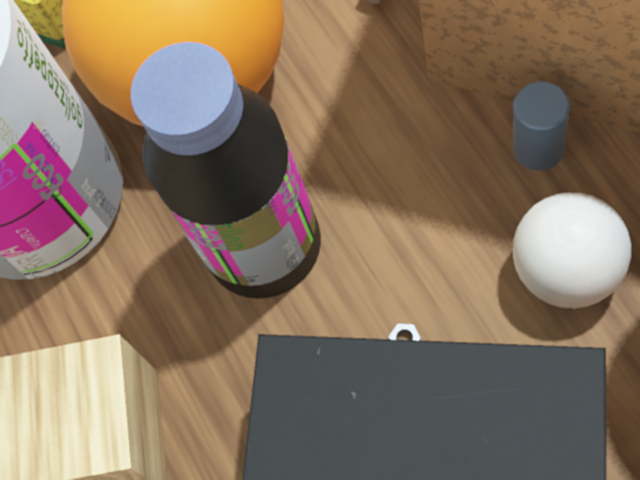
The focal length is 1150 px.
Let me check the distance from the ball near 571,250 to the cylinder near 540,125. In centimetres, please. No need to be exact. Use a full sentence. Going straight from the ball near 571,250 to the cylinder near 540,125 covers 5 cm.
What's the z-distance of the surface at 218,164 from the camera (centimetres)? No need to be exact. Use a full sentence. From where the picture was taken, the surface at 218,164 is about 34 cm away.
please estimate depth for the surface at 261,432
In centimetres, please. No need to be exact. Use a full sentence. Seen from the camera, the surface at 261,432 lies at a depth of 36 cm.
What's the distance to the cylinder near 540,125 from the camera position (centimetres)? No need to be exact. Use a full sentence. The camera is separated from the cylinder near 540,125 by 40 cm.
